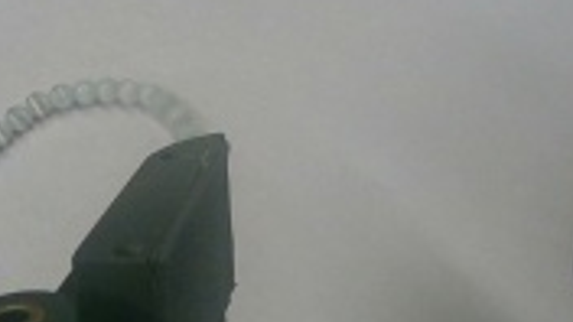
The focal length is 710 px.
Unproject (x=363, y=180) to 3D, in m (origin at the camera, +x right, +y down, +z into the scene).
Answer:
(0.017, 0.004, 0.150)

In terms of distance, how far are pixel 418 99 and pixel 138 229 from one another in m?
0.10

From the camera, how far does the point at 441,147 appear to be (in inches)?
5.96

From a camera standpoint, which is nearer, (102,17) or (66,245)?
(66,245)

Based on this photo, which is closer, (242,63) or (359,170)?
(359,170)

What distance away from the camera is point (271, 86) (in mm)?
170

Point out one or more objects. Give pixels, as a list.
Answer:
- bracelet (4, 170)

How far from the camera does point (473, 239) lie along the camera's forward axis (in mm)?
138

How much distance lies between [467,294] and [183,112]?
0.256ft

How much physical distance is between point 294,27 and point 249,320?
0.08m

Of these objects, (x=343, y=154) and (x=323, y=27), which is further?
(x=323, y=27)

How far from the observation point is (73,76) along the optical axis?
0.18 metres

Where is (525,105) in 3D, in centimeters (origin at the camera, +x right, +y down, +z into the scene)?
(5.4, -1.2, 15.4)

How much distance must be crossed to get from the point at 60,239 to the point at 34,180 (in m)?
0.02

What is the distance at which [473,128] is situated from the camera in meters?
0.15

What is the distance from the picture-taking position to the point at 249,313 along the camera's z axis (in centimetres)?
13.7

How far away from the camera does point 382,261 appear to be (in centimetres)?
13.8

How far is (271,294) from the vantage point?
0.14 meters
